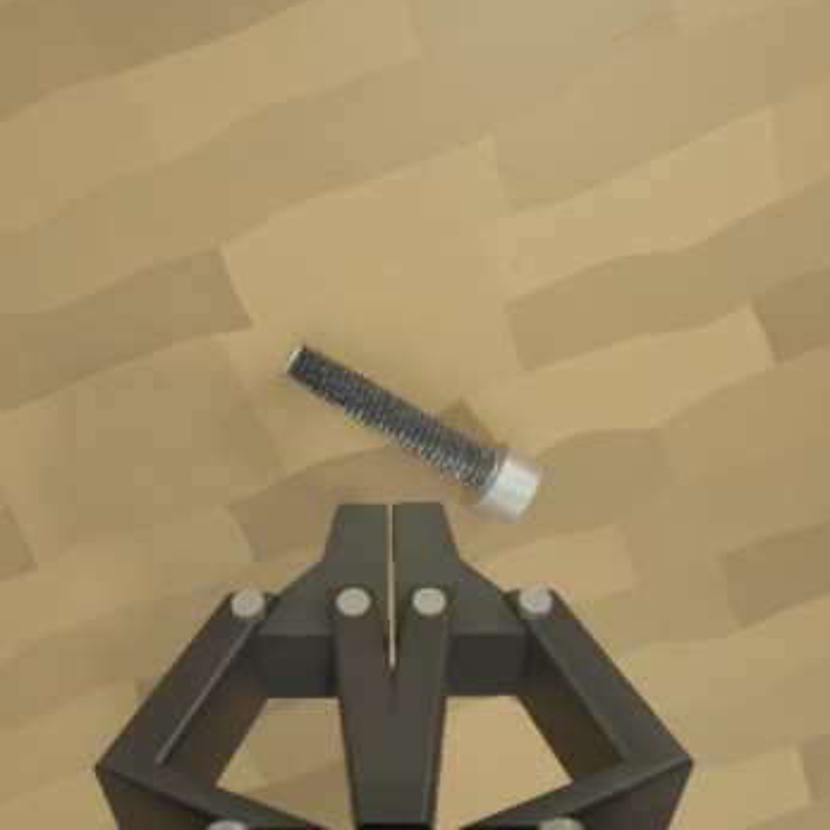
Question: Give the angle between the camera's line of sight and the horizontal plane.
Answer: 73°

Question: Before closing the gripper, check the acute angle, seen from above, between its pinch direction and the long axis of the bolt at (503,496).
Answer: 32°

